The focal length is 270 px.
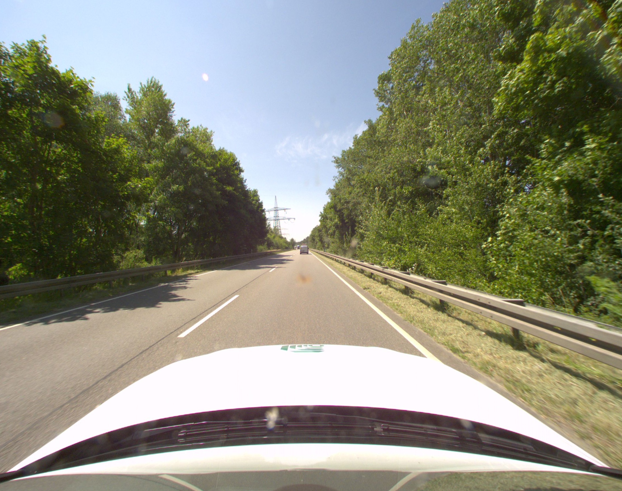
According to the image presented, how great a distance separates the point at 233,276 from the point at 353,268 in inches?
270

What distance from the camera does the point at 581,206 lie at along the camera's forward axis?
832 cm

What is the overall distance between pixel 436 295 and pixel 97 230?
14493 millimetres

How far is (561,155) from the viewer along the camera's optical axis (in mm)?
7318

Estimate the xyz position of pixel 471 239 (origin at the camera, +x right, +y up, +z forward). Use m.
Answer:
(5.77, 0.22, 9.97)

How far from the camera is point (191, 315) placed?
5915mm

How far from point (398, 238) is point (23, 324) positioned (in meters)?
14.8

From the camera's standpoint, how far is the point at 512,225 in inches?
290

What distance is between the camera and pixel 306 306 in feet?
22.2

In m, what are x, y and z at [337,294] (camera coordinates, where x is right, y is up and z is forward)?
(0.82, -1.52, 8.48)

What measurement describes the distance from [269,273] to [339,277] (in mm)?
4436

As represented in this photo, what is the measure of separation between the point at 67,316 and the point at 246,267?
1439 cm

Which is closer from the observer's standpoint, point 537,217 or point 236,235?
point 537,217

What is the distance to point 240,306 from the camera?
673cm

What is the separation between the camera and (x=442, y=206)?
13220 millimetres

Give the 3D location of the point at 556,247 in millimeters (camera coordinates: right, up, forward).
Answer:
(5467, -43, 6239)

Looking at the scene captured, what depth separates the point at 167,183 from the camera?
18.9 m

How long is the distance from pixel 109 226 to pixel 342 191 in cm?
2590

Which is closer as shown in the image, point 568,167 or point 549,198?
point 568,167

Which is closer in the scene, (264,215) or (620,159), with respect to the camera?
(620,159)

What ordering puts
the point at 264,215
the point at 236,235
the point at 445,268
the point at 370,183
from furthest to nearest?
the point at 264,215
the point at 236,235
the point at 370,183
the point at 445,268

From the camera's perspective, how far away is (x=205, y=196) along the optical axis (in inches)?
823

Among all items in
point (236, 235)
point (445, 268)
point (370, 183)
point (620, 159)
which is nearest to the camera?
point (620, 159)
